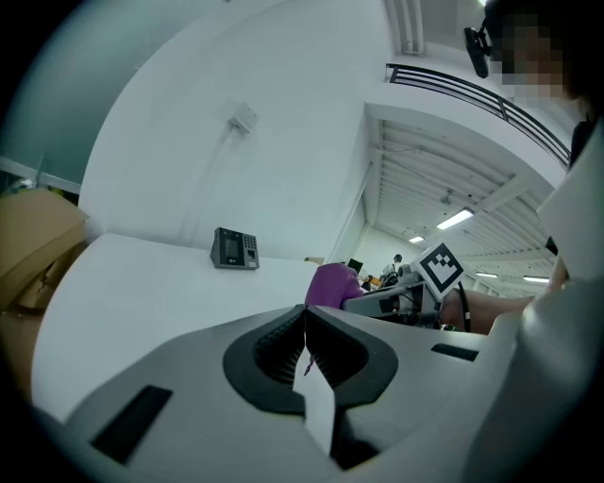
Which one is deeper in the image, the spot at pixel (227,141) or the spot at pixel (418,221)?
The spot at pixel (418,221).
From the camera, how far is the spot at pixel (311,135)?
Looks like 0.74 metres.
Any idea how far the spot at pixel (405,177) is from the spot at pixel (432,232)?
Straight line: 2.55 metres.
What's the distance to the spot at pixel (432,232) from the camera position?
Close to 3.51 metres.
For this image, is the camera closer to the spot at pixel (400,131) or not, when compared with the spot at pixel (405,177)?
Yes.
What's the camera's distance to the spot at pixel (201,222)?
About 0.46 metres.
